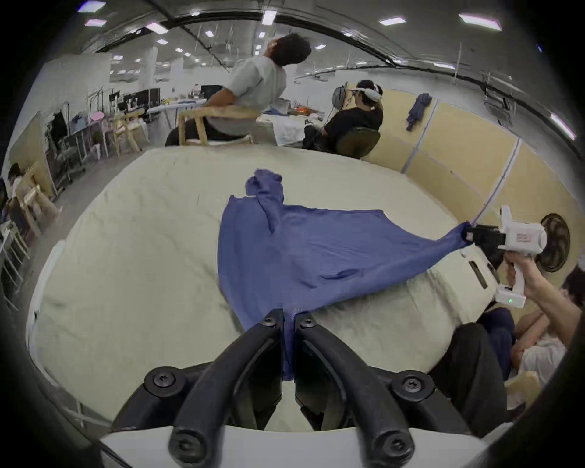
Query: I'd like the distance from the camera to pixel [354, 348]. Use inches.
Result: 9.7
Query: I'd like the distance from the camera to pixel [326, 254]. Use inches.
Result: 13.8
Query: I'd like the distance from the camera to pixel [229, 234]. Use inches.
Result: 13.9
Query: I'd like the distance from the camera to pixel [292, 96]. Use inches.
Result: 199.6
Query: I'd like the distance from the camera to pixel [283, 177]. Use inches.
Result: 24.9
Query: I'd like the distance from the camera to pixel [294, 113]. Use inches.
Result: 208.0
